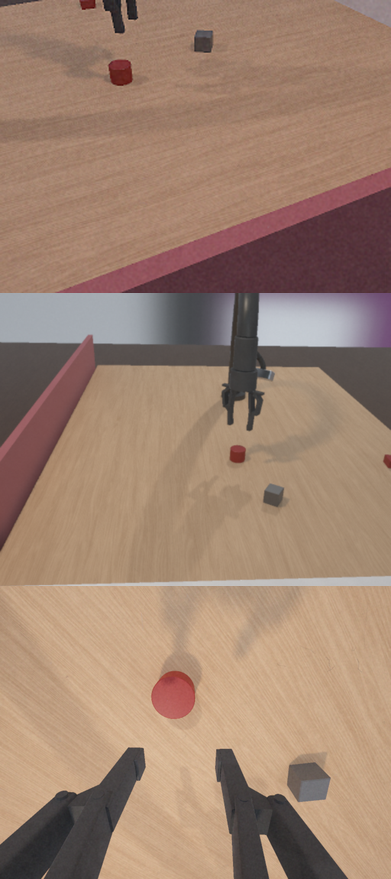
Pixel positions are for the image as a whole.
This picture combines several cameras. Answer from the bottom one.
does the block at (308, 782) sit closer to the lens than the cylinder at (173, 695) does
No.
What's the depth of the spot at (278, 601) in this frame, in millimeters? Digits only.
180
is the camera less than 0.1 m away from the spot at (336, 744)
No.
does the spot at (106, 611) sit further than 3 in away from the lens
Yes.
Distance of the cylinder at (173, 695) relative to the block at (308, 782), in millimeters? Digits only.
185
